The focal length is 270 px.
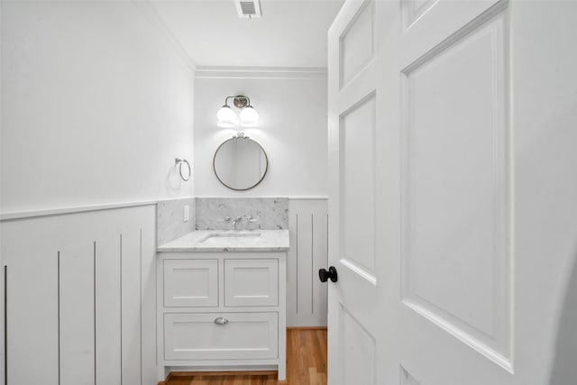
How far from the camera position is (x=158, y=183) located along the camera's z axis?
1781mm

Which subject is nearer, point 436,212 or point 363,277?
point 436,212

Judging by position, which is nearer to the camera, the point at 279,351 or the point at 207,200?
the point at 279,351

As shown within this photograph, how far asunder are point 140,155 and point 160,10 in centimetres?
93

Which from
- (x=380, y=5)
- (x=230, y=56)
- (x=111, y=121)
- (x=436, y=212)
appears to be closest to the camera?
(x=436, y=212)

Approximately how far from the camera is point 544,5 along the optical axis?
321mm

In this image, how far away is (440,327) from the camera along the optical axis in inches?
19.6

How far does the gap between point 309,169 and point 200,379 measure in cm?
182

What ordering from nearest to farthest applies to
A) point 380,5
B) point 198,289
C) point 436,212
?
point 436,212, point 380,5, point 198,289

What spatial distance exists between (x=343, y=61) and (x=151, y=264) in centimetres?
159

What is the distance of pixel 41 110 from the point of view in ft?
3.03

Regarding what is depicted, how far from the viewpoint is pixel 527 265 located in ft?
1.14

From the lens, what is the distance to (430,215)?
21.2 inches

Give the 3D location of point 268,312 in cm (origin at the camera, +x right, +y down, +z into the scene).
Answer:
(-13, 80, 178)

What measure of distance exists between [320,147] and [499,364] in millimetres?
2250

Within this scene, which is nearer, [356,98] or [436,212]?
[436,212]

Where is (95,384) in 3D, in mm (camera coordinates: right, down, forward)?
(-839, 833, 1165)

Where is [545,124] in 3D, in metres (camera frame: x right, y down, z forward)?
(0.31, -0.08, 0.32)

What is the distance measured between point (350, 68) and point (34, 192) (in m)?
1.14

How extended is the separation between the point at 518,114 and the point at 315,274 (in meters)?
2.27

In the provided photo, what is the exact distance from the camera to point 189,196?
2.36 meters

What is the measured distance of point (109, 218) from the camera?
49.4 inches

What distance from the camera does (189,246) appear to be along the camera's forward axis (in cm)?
177
